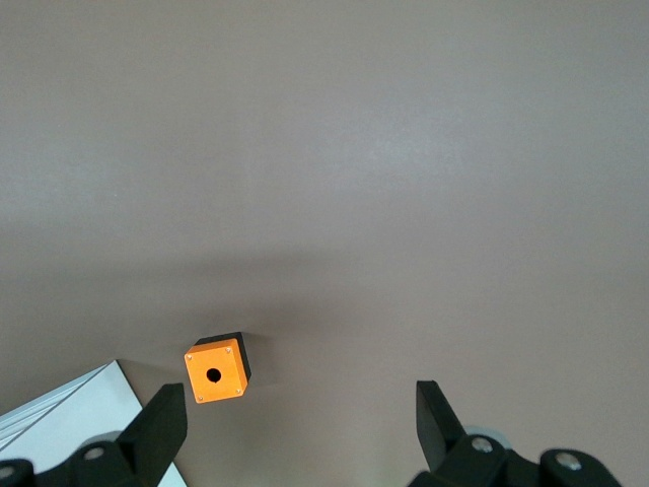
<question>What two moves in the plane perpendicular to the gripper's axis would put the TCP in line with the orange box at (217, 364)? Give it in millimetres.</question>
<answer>The gripper should go 143 millimetres left and 158 millimetres down.</answer>
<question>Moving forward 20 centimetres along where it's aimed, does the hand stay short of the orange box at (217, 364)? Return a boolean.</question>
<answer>true</answer>
